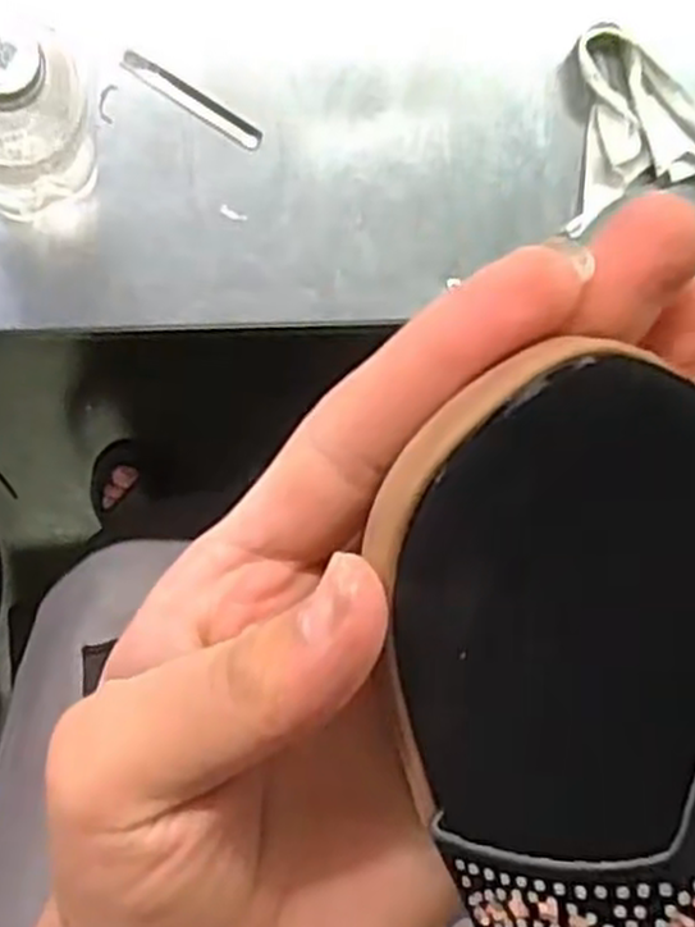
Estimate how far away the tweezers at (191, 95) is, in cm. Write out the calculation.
Edge pixels: (122, 54), (260, 145)
Real size across the view ≈ 9.1 cm
Apparent size = √((260 - 122)² + (145 - 54)²) = 165 px
Focal length ≈ 970 px
Distance = focal length × real size / apparent size = 970 × 9.1 / 165 = 53.5 cm
